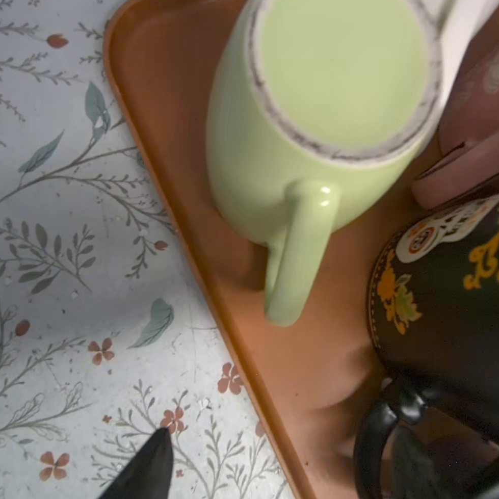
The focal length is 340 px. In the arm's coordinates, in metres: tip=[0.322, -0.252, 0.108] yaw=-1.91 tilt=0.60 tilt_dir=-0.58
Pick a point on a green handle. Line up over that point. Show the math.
Green handle: at (296, 254)
Where the gripper would land: (252, 377)
Offset right in the image ≈ 0.006 m
Offset up in the image ≈ 0.051 m
Image right, in the arm's axes = (cos(yaw), sin(yaw)) = (cos(-1.91), sin(-1.91)) = (-0.333, -0.943)
Image up, in the arm's axes = (-sin(yaw), cos(yaw)) = (0.943, -0.333)
Move = offset right · image right + offset up · image up = 0.006 · (-0.333, -0.943) + 0.051 · (0.943, -0.333) = (0.046, -0.023) m
New position = tip + move = (0.322, -0.252) + (0.046, -0.023) = (0.368, -0.275) m
Length of the move = √(0.046² + (-0.023)²) = 0.051 m
Lined up before moving (within 0.02 m)? 0.051 ≥ 0.02, so no
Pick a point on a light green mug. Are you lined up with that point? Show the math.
Light green mug: at (326, 101)
Where the gripper would land: (252, 377)
Offset right in the image ≈ 0.011 m
Offset up in the image ≈ 0.088 m
Image right, in the arm's axes = (cos(yaw), sin(yaw)) = (cos(-1.91), sin(-1.91)) = (-0.333, -0.943)
Image up, in the arm's axes = (-sin(yaw), cos(yaw)) = (0.943, -0.333)
Move = offset right · image right + offset up · image up = 0.011 · (-0.333, -0.943) + 0.088 · (0.943, -0.333) = (0.079, -0.040) m
New position = tip + move = (0.322, -0.252) + (0.079, -0.040) = (0.401, -0.292) m
Length of the move = √(0.079² + (-0.040)²) = 0.089 m
Lined up (within 0.02 m)? 0.089 ≥ 0.02, so no
